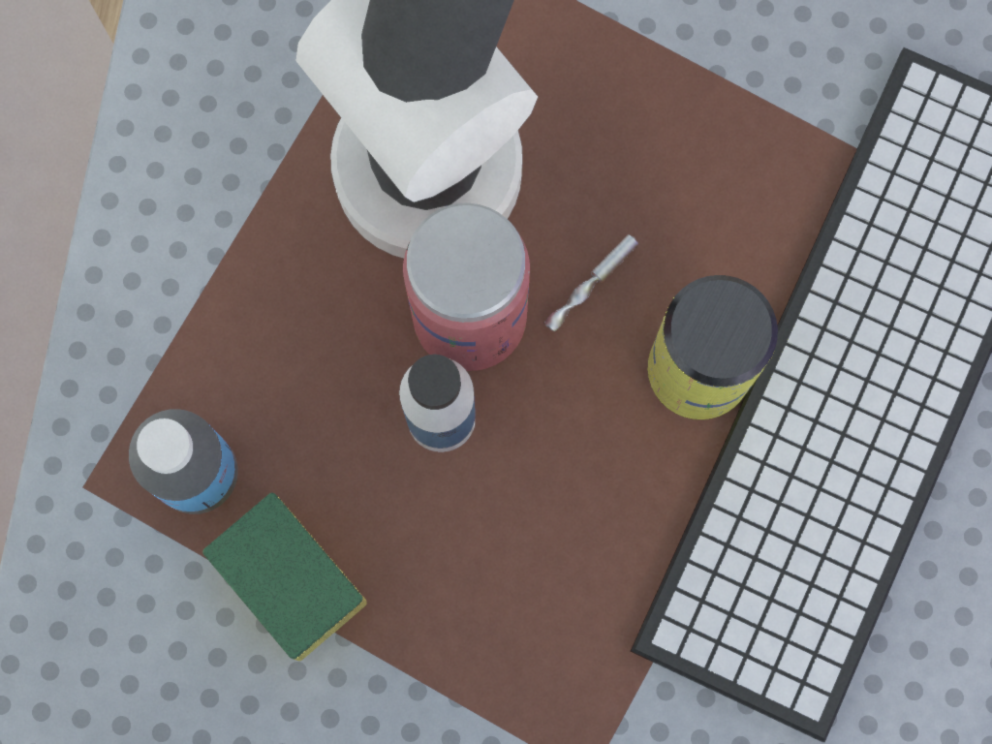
(1) Distance between the keyboard at (x=843, y=417) and the surface at (x=289, y=635) please
Round it.
Solution: 0.37 metres
(2) If I'm looking through this camera, how far away is the surface at (x=952, y=445)? Round it.
Solution: 1.16 metres
(3) What distance is the keyboard at (x=843, y=417) from the camera at? Round it.
Solution: 1.14 metres
(4) Straight-line distance, the sponge at (x=284, y=577) to the surface at (x=679, y=504)? Round it.
Solution: 0.25 metres
(5) Estimate the distance from the camera to the jar at (x=468, y=285). Round it.
Solution: 1.03 metres
